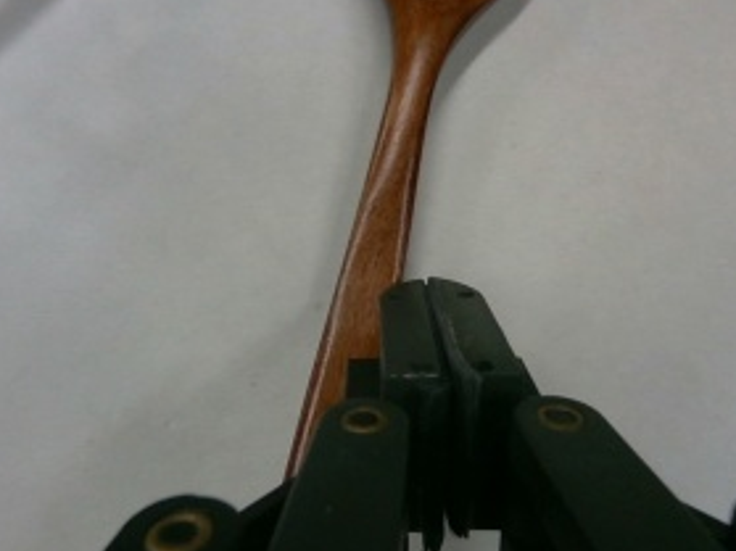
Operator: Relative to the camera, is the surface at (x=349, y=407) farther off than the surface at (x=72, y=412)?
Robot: No.
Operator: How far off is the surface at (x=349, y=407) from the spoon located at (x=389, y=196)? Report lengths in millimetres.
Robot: 57 mm.
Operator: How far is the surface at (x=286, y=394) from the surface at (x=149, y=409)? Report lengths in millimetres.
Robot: 25 mm.
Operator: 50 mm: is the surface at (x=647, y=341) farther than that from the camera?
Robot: Yes.
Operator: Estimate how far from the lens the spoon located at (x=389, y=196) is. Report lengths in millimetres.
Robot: 115 mm.
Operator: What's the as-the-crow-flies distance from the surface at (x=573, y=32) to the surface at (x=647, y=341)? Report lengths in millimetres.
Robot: 70 mm.
